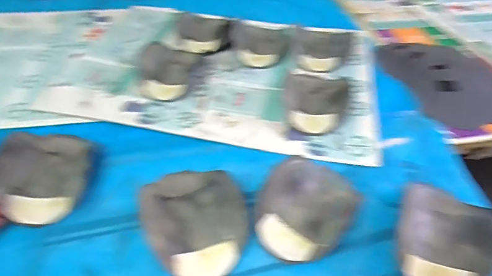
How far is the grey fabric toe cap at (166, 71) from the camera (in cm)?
60.4
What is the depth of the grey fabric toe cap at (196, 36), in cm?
69.9
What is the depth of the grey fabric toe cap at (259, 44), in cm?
67.3
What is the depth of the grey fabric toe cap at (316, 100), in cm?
54.5
